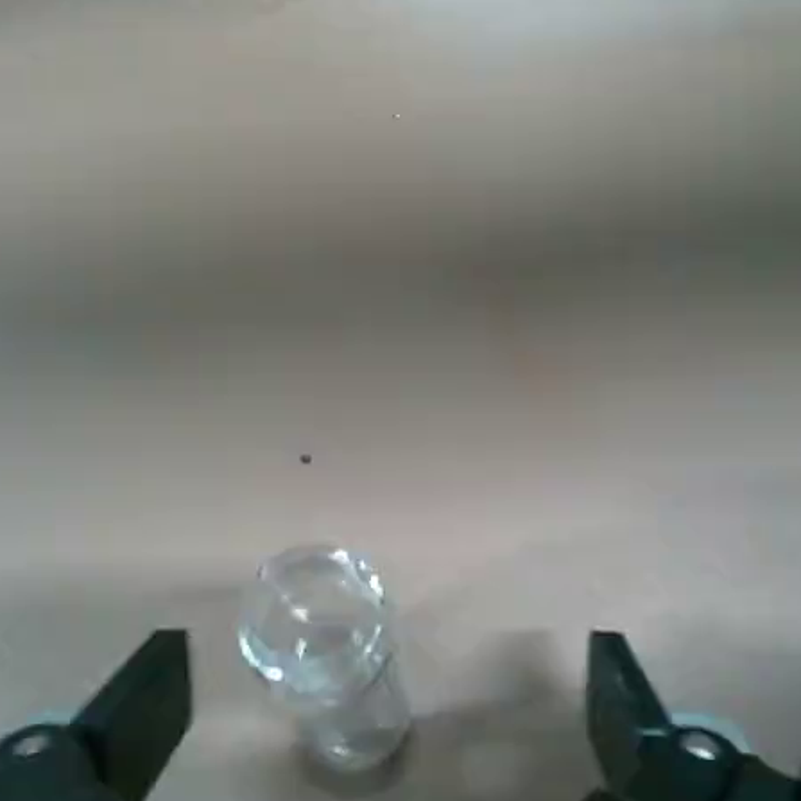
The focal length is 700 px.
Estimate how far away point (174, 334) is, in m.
0.238
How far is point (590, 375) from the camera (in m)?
0.222
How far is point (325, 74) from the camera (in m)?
0.323
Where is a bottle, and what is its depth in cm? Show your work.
Pixel: (314, 628)
Edge pixels: (299, 547), (342, 770)
Span in pixels = √((342 − 299)² + (770 − 547)²) = 227 px
Actual span ≈ 5.4 cm
Depth = focal length × actual span / span in pixels = 700 × 5.4 / 227 = 16.7 cm
